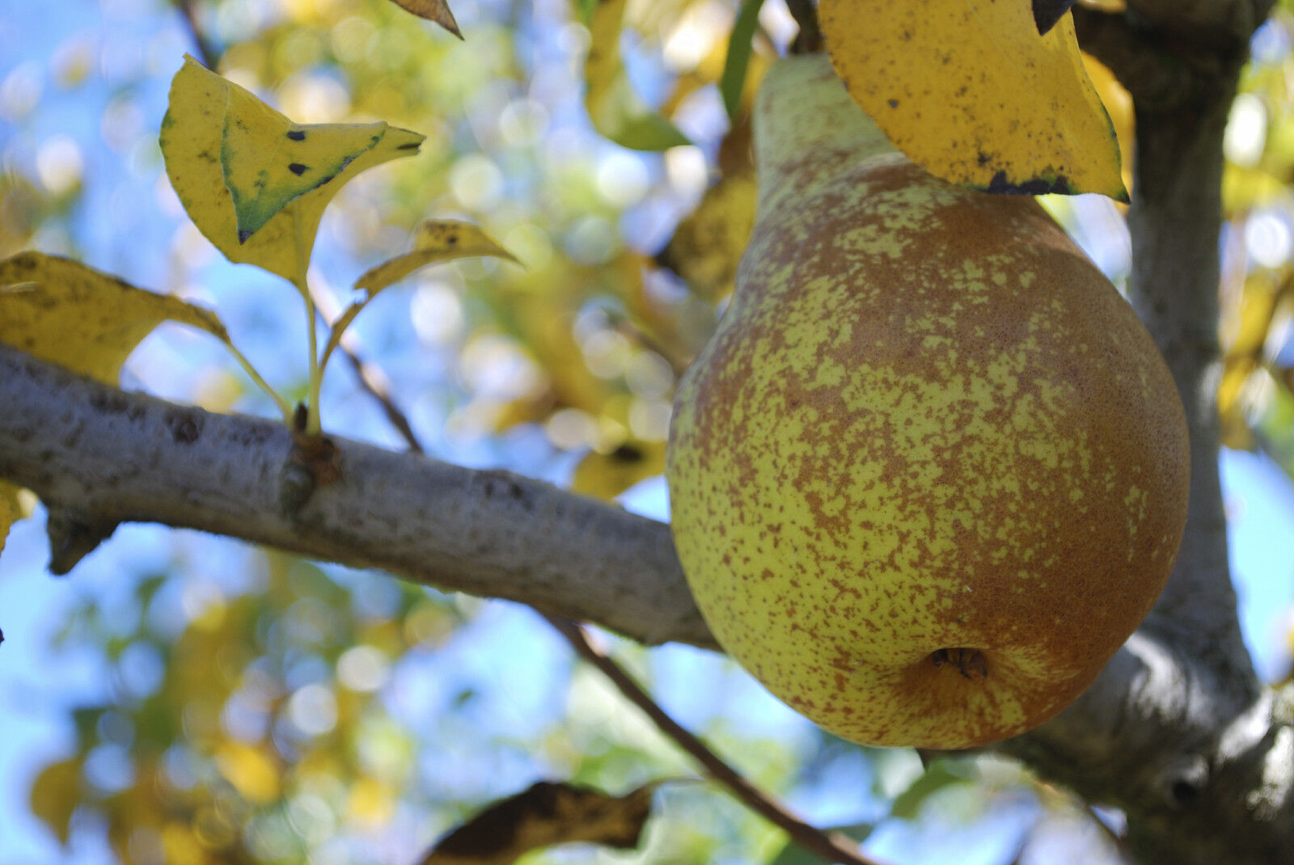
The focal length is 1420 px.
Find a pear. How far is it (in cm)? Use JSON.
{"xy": [920, 444], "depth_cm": 19.6}
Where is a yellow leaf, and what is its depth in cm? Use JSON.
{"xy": [247, 164], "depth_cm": 18.8}
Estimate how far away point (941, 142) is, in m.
0.20
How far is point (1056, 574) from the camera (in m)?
0.20
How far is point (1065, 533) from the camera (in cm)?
19.6
